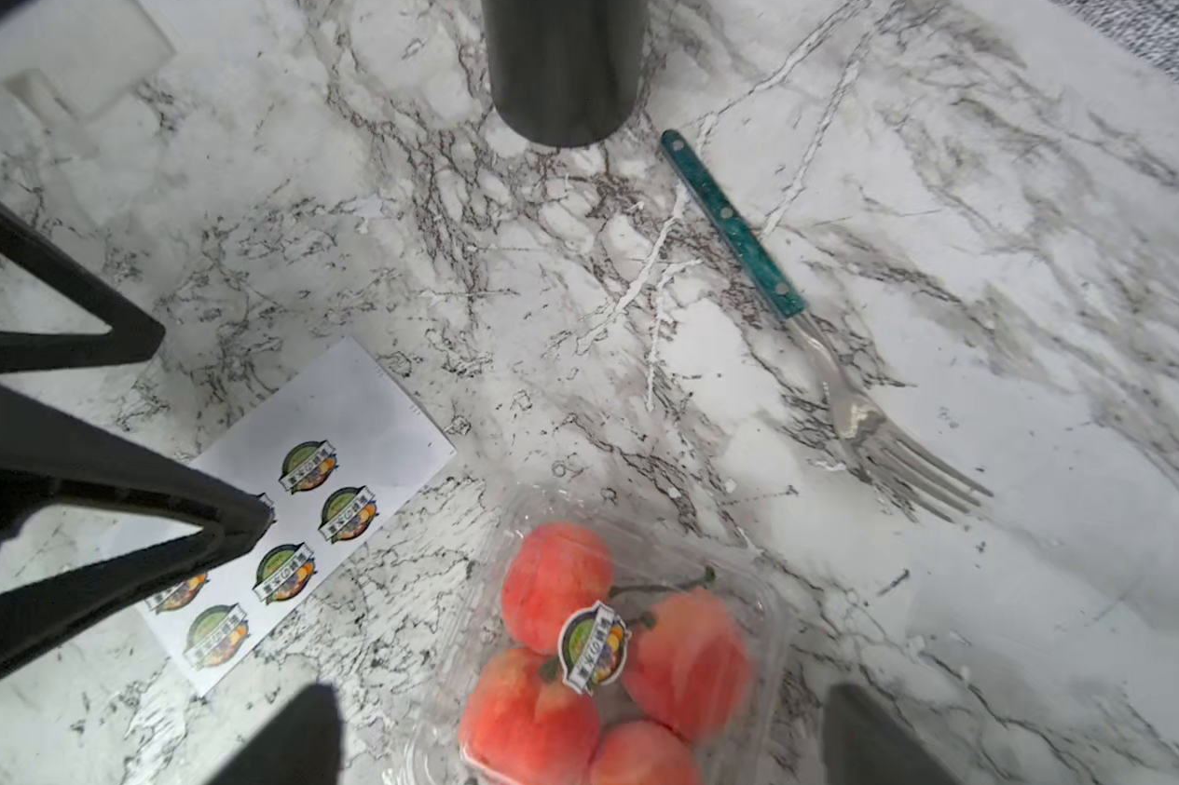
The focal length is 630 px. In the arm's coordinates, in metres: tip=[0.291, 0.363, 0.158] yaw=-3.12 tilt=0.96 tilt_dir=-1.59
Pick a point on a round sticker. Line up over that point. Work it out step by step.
Round sticker: at (590, 646)
Going straight down, the gripper lands at: (569, 733)
Error right in the picture ~ 0.005 m
Error up in the picture ~ 0.022 m
Picture right, in the arm's axes = (cos(yaw), sin(yaw)) = (cos(-3.12), sin(-3.12)) = (-1.000, -0.022)
Picture up, in the arm's axes = (-sin(yaw), cos(yaw)) = (0.022, -1.000)
Move = error right * picture right + error up * picture up = 0.005 * (-1.000, -0.022) + 0.022 * (0.022, -1.000) = (-0.005, -0.022) m
Target = tip + move = (0.291, 0.363) + (-0.005, -0.022) = (0.286, 0.341) m
Length of the move = sqrt((-0.005)**2 + (-0.022)**2) = 0.023 m
Lined up before the move (within 0.02 m)? 0.023 >= 0.02, so no
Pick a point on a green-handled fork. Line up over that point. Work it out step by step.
Green-handled fork: at (776, 292)
Going straight down, the gripper lands at: (569, 733)
Error right in the picture ~ 0.094 m
Error up in the picture ~ 0.170 m
Picture right, in the arm's axes = (cos(yaw), sin(yaw)) = (cos(-3.12), sin(-3.12)) = (-1.000, -0.022)
Picture up, in the arm's axes = (-sin(yaw), cos(yaw)) = (0.022, -1.000)
Move = error right * picture right + error up * picture up = 0.094 * (-1.000, -0.022) + 0.170 * (0.022, -1.000) = (-0.090, -0.172) m
Target = tip + move = (0.291, 0.363) + (-0.090, -0.172) = (0.201, 0.191) m
Length of the move = sqrt((-0.090)**2 + (-0.172)**2) = 0.194 m
Lined up before the move (within 0.02 m)? 0.194 >= 0.02, so no
